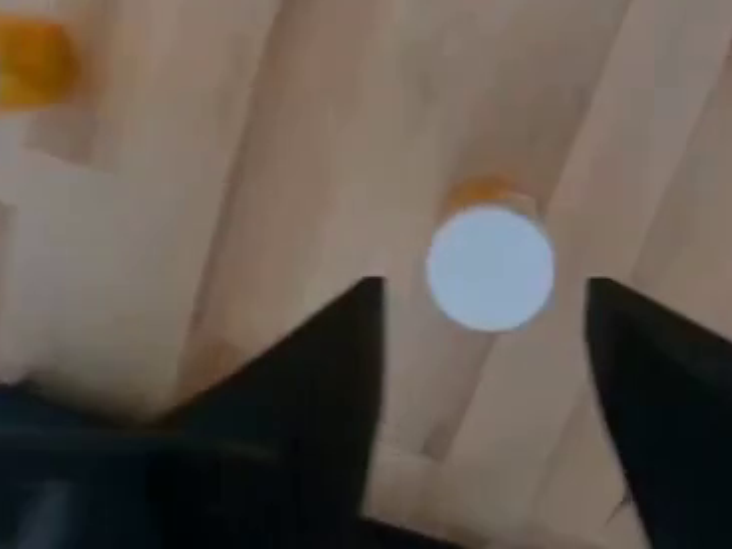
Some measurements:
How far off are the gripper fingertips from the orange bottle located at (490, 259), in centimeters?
about 11 cm
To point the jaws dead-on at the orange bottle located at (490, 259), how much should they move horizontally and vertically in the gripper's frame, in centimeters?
1 cm right, 4 cm down
